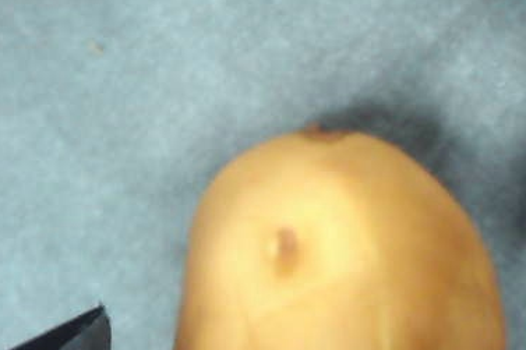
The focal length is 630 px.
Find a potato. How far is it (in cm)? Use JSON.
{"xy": [341, 340], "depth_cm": 10.1}
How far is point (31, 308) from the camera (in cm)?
15.9
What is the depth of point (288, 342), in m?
0.103
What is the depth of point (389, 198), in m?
0.105
